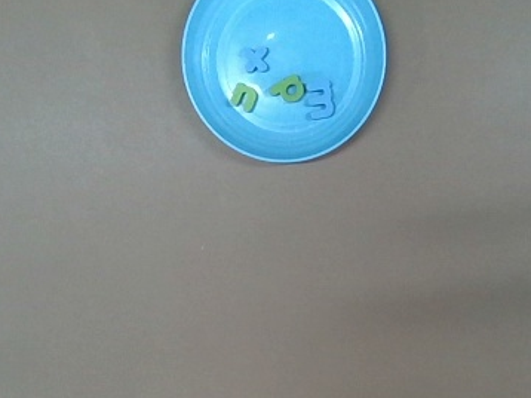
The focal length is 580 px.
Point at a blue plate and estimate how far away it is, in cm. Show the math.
Pixel: (214, 15)
Edges: (181, 55), (386, 55)
Apparent span = 386 − 181 = 205 px
Actual span ≈ 20.0 cm
Distance = focal length × actual span / apparent span = 580 × 20.0 / 205 = 56.6 cm
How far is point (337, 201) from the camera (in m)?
0.607
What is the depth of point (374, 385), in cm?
64.6
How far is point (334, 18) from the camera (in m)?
0.565
